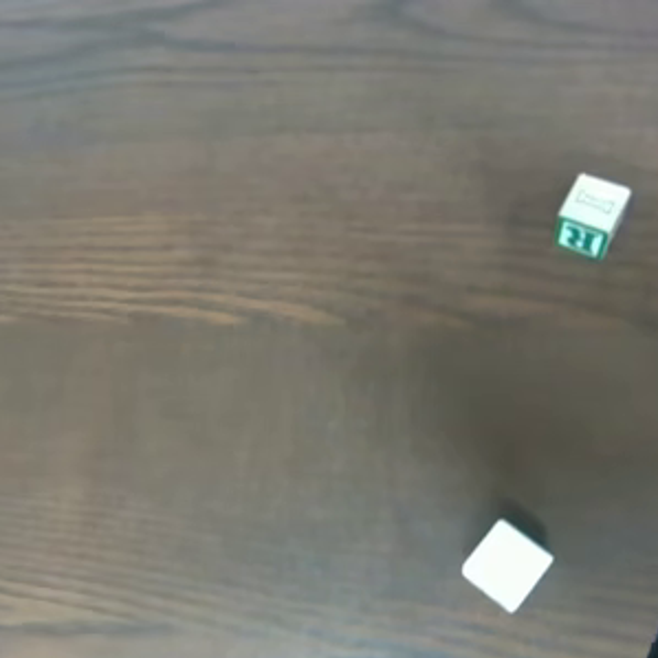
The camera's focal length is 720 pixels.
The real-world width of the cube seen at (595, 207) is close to three centimetres.
